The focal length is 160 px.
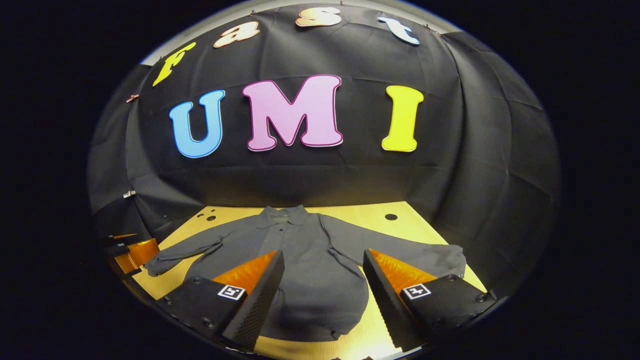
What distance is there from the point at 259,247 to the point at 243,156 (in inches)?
15.68

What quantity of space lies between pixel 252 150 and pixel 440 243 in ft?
2.592

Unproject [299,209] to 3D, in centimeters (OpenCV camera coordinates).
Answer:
(-9.6, 12.7, 71.9)

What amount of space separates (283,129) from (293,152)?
0.107 m

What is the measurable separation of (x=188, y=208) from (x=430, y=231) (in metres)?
1.264

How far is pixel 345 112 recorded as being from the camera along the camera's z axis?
52.4 cm

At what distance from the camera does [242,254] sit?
415 mm

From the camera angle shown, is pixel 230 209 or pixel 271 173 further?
pixel 230 209

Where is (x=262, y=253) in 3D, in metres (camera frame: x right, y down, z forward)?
(-0.179, 0.238, 0.429)

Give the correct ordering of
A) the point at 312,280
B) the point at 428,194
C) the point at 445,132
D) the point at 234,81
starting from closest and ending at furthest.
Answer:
the point at 312,280 → the point at 234,81 → the point at 445,132 → the point at 428,194

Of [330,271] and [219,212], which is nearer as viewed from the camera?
[330,271]

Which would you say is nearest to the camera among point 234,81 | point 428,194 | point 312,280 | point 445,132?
point 312,280

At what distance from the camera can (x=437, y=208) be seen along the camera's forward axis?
68.7 centimetres

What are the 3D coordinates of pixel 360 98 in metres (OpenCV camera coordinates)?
(0.145, -0.355, 0.499)

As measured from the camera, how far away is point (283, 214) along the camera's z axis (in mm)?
699

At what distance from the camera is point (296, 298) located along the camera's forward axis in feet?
0.857

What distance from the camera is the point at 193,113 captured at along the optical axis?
1.474 ft

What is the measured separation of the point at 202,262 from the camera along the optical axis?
35.0 centimetres

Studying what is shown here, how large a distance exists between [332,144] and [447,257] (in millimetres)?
585

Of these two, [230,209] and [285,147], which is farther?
[230,209]

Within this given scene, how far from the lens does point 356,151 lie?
60.1 centimetres

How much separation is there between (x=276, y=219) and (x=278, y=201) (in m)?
0.118

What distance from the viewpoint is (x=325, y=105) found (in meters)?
0.504
